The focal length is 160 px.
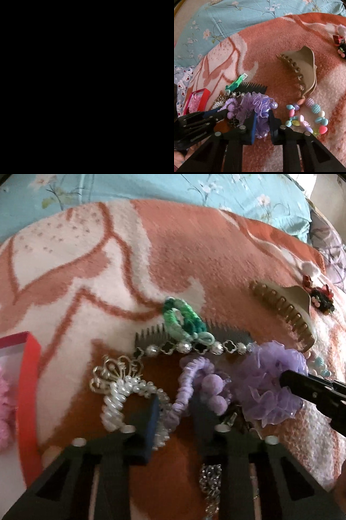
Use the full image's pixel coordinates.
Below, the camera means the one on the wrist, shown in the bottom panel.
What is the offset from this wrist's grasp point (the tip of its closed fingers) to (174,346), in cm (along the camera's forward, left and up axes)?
(0.6, 0.0, 4.3)

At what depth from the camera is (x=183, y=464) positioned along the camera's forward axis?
110 mm

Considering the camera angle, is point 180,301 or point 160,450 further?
point 180,301

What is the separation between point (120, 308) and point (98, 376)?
0.083 m

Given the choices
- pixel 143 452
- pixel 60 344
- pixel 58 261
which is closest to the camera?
pixel 143 452

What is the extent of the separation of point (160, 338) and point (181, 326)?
2.9 centimetres

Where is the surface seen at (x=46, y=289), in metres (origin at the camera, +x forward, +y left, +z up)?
(0.160, 0.165, 0.079)

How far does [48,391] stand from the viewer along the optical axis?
11.2 cm

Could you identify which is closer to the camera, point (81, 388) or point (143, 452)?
point (143, 452)

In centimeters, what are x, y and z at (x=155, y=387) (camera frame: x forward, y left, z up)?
(13.3, 1.4, -3.3)

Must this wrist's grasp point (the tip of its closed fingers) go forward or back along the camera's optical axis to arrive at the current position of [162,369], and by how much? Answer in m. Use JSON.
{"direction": "forward", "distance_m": 0.020}

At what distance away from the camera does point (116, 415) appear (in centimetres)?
11.1

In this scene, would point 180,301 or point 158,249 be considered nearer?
point 180,301

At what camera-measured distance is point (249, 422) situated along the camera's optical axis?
0.370 feet

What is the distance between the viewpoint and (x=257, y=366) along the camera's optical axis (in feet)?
0.406

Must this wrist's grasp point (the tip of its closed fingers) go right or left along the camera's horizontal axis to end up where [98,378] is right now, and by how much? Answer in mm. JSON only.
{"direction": "left", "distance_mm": 63}

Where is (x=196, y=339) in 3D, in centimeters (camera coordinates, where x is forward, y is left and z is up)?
(12.2, -1.7, 0.5)

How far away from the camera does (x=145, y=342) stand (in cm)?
15.5

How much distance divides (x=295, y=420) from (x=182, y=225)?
349mm

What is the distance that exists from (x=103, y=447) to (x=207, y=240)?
12.60 inches

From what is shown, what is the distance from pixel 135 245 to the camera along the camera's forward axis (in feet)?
0.736

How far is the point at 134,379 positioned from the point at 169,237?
0.801ft

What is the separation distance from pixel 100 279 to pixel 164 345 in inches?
5.17

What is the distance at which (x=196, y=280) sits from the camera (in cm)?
20.9

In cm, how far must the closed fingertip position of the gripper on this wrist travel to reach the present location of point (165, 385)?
1.8

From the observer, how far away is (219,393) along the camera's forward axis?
0.121 m

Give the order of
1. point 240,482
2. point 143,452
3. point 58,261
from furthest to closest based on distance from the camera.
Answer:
point 58,261
point 143,452
point 240,482
